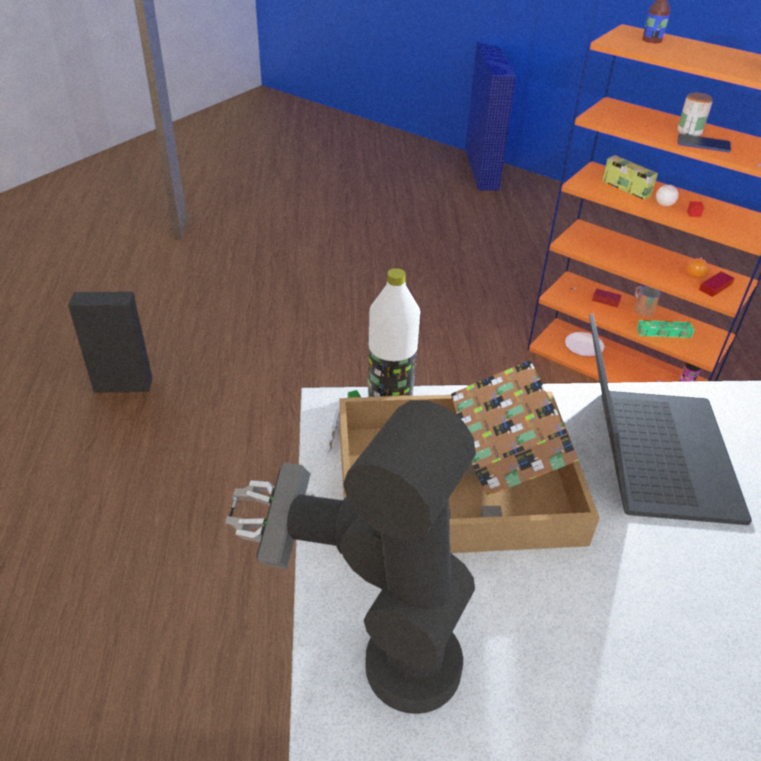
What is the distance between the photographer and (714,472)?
4.508 feet

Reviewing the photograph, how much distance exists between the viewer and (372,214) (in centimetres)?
376.8

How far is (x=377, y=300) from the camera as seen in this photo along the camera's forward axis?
132.2 centimetres

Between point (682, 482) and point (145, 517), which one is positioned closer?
point (682, 482)

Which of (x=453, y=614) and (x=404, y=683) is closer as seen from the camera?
(x=453, y=614)

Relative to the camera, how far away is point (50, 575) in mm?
2163

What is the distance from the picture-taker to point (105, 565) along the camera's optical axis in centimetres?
219.3

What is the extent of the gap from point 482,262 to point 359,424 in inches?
85.70

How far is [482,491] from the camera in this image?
133.8cm

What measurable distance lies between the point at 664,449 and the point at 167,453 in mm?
1664

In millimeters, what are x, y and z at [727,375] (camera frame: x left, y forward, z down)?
(-1322, 2915, -19)

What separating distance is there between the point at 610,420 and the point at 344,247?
2.471m

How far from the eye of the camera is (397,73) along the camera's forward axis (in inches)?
171.02

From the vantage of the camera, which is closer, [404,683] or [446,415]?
[446,415]

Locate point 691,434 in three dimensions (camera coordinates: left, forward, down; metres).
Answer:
(-0.589, 1.447, 0.102)

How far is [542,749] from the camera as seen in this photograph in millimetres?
1009

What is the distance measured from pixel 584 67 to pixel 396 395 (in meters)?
1.415
